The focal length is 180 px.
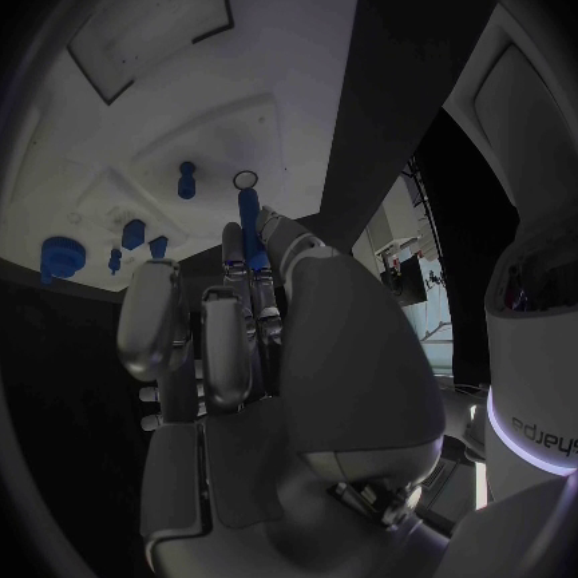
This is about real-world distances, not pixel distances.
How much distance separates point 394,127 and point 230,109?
0.502 ft

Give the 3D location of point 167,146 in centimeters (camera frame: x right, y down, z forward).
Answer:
(-8.3, -7.7, 9.1)

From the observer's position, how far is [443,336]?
2563mm

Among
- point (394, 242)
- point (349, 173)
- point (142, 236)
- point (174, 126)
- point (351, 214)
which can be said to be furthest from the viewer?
point (394, 242)

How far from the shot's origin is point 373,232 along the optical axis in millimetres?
1541

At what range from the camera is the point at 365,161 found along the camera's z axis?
0.575ft

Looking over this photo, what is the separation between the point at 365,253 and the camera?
1.58 m

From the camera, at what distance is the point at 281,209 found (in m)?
0.22

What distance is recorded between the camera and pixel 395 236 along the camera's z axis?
1.41 m

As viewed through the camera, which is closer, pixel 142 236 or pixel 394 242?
pixel 142 236

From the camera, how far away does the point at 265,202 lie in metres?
0.19

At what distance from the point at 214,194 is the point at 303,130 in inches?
3.56

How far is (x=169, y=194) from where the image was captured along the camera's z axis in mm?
127

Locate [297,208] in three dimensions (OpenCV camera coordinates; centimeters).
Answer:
(1.1, -8.6, 22.9)

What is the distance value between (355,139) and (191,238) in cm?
20.8

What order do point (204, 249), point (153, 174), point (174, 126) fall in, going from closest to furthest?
point (174, 126), point (153, 174), point (204, 249)

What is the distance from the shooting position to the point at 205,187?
13.8 cm

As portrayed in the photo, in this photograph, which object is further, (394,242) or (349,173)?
(394,242)

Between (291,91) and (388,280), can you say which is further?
(388,280)

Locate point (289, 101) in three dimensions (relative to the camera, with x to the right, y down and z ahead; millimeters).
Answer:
(0, -103, 97)

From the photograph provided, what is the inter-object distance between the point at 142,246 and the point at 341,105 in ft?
0.79

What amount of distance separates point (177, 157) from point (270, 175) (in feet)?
0.28

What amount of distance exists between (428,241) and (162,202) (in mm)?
2675
